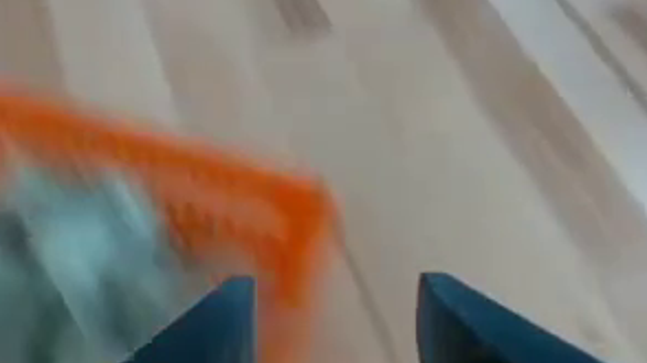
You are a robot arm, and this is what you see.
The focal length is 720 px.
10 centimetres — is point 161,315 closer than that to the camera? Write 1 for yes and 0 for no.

0

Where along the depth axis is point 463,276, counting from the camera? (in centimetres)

Roughly 28.1 centimetres.

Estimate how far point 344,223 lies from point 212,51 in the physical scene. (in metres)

~0.111 metres

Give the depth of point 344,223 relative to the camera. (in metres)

About 0.289 metres.

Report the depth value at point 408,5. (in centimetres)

37.7 centimetres.

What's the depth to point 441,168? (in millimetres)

Roughly 312 millimetres from the viewpoint.

